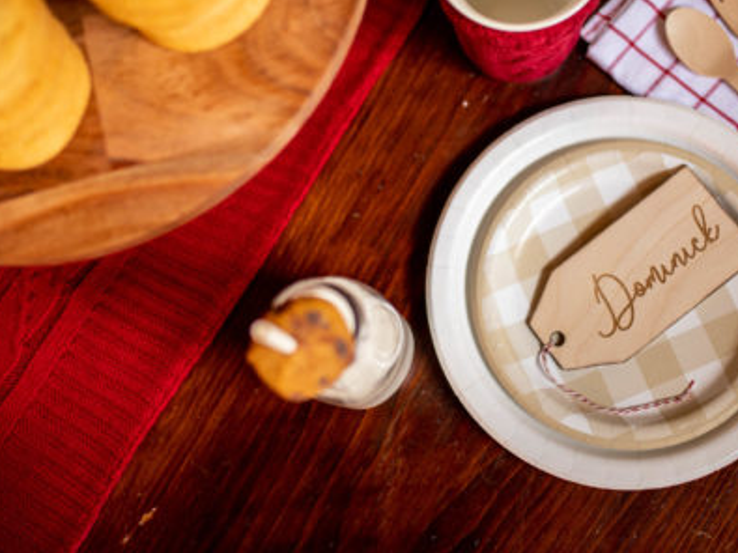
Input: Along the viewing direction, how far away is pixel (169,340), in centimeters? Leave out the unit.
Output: 59.3
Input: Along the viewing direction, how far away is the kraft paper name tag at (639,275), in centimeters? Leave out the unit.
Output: 55.7
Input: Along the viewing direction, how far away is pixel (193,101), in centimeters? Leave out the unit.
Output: 45.4
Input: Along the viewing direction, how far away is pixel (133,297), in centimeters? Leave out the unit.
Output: 60.5
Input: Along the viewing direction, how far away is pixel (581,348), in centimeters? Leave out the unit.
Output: 55.3
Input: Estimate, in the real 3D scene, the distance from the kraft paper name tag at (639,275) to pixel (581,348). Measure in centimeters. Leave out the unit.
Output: 5.1
